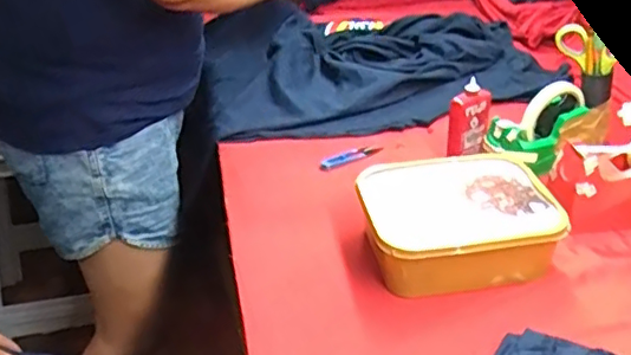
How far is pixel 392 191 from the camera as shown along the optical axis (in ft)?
2.369

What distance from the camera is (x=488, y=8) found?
1.510 meters

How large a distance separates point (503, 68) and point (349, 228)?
571mm

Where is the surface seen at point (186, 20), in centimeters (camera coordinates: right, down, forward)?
(-20.5, -24.8, 104.9)

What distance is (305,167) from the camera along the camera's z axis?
36.57 inches

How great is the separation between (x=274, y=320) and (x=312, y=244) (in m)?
0.133

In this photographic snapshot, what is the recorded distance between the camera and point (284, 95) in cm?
109.2

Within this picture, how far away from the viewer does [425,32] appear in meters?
1.311

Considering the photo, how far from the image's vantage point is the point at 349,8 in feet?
5.179

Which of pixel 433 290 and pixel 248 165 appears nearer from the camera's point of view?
pixel 433 290

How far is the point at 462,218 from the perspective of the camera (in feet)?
2.223

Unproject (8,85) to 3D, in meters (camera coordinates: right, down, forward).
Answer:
(-0.448, -0.134, 0.966)

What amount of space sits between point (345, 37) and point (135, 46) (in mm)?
461

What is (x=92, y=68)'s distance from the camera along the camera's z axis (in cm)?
95.9

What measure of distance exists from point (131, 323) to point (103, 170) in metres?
0.282

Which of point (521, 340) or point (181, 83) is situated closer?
point (521, 340)

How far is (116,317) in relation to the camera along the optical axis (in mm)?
1103

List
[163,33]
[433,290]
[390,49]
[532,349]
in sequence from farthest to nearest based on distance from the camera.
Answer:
[390,49], [163,33], [433,290], [532,349]

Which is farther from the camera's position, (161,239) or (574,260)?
(161,239)

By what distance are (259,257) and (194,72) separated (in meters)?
0.452

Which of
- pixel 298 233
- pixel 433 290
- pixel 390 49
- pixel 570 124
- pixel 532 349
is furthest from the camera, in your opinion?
pixel 390 49

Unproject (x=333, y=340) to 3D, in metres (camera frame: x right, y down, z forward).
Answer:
(0.017, 0.155, 0.632)

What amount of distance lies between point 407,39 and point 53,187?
0.703 metres
